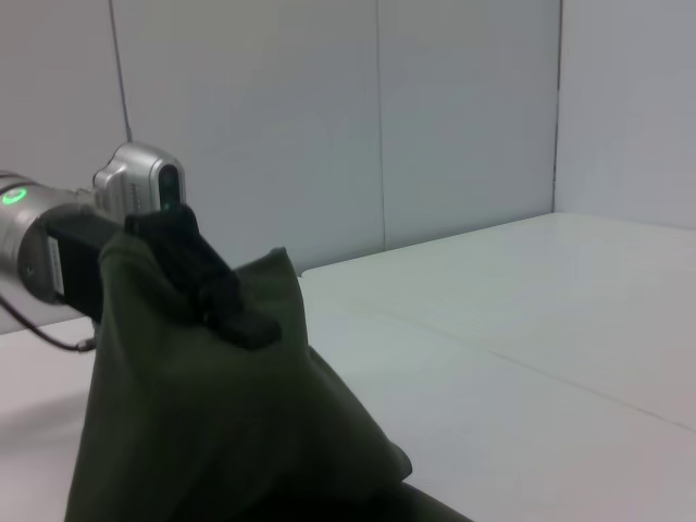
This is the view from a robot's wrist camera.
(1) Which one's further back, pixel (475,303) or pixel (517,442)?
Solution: Pixel (475,303)
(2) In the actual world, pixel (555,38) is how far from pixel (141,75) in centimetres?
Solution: 75.1 cm
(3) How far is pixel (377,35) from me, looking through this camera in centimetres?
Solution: 99.5 cm
